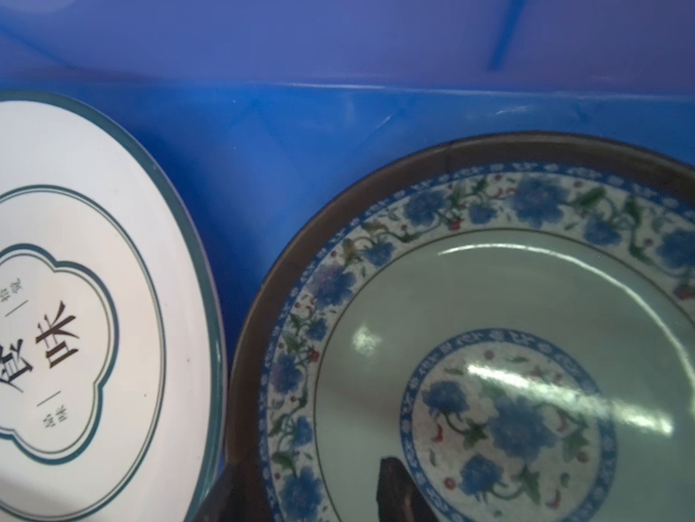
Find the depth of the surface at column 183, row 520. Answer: roughly 107 millimeters
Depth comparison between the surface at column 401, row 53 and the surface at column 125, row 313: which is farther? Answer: the surface at column 125, row 313
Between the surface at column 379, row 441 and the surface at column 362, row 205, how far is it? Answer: roughly 65 millimeters
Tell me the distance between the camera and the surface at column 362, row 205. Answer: roughly 109 millimeters
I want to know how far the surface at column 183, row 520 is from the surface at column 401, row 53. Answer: roughly 136 millimeters
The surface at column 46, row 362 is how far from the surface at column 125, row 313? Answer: roughly 40 millimeters
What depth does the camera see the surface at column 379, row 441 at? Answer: roughly 115 millimeters
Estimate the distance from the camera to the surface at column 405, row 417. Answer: roughly 115 millimeters
